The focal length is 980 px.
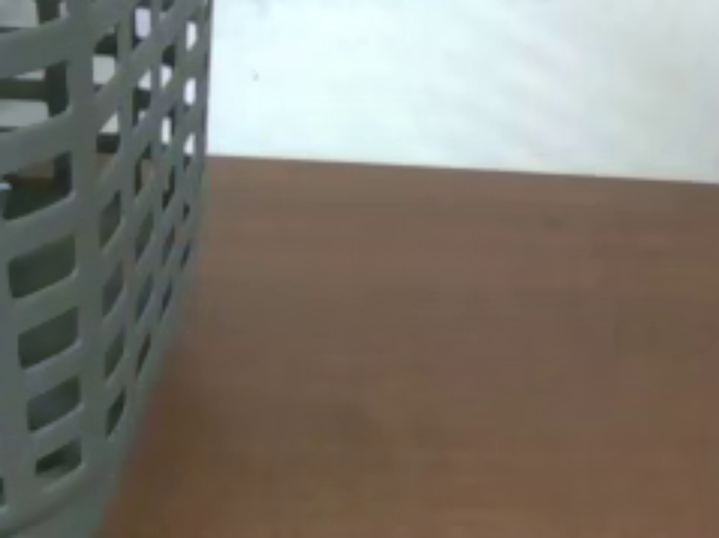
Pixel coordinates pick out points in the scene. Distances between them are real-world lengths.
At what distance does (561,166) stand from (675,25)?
0.114 metres

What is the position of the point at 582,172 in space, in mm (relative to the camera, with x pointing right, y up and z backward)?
(147, 63, -630)

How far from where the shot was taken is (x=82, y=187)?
25.3cm

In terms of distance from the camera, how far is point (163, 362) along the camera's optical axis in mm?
432

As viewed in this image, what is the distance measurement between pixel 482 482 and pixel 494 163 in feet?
1.007

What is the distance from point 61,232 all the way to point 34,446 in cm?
6.6

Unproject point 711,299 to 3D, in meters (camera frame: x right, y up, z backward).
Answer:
(0.185, -0.016, -0.492)

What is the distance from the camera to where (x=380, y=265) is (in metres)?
0.512

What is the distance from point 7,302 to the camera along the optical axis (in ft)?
0.808

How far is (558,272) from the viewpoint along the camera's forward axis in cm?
51.4

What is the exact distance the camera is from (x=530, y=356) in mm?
443

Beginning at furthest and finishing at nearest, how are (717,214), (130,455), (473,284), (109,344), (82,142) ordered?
1. (717,214)
2. (473,284)
3. (130,455)
4. (109,344)
5. (82,142)

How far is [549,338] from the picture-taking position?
0.456 metres

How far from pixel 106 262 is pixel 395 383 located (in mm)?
175

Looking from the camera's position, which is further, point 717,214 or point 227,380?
point 717,214

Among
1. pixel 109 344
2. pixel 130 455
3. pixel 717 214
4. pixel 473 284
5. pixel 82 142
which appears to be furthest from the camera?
pixel 717 214

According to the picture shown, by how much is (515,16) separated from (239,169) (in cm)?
19.2

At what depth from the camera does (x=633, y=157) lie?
2.042 ft

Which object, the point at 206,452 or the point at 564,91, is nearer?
the point at 206,452

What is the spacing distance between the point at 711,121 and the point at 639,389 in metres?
0.257

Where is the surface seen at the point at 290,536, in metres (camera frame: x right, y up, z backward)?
(-0.023, -0.093, -0.343)

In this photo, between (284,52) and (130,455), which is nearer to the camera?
(130,455)

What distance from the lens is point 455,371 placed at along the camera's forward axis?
0.430 meters
